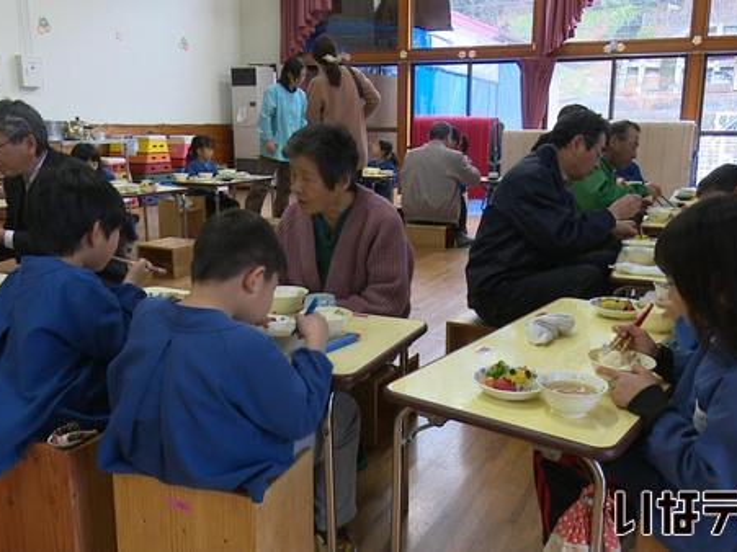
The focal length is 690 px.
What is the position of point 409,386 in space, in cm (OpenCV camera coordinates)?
(9, 24, 151)

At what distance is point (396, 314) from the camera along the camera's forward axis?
7.81 ft

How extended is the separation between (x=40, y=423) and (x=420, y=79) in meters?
10.1

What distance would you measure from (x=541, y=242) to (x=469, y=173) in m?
4.22

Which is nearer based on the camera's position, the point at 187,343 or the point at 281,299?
the point at 187,343

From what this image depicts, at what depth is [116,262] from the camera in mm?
2307

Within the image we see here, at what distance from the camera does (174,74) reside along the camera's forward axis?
10.8 metres

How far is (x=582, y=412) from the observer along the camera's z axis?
1.33m

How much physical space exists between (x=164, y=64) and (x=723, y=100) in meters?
8.00

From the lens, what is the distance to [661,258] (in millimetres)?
1340

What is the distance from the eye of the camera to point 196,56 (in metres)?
11.2

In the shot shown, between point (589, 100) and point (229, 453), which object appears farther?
point (589, 100)

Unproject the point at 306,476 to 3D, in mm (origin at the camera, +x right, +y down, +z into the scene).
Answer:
(-145, 470, 1623)

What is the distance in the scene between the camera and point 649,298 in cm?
217

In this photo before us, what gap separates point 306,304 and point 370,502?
0.80 meters

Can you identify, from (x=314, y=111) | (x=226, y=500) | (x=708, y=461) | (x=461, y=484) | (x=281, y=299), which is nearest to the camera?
(x=708, y=461)

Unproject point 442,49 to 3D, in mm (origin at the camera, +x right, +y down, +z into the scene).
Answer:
(1119, -3437, 10434)

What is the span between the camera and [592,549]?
143 cm

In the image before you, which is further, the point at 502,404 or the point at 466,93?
the point at 466,93

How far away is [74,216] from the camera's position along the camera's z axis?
1.66 meters

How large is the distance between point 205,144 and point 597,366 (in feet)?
21.7

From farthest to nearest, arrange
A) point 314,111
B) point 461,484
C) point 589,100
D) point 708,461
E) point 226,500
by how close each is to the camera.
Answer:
point 589,100, point 314,111, point 461,484, point 226,500, point 708,461

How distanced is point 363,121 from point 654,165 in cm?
323
